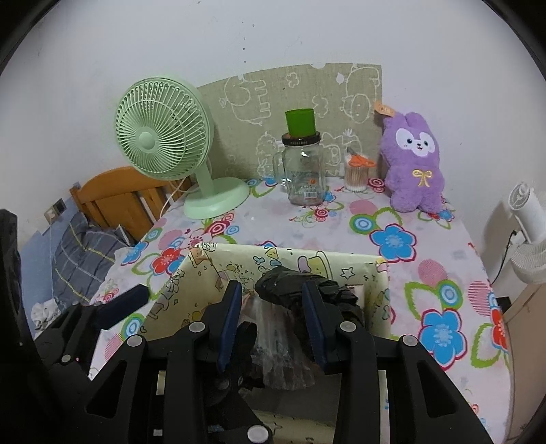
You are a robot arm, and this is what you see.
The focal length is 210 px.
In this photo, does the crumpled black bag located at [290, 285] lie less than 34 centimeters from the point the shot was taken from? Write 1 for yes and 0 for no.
1
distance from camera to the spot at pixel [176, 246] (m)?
0.396 meters
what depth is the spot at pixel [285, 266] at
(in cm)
20.1 centimeters
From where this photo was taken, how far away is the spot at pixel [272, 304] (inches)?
6.6 inches
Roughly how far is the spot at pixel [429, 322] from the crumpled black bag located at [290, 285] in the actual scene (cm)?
19.9 centimeters
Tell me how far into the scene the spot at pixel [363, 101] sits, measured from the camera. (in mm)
366 millimeters
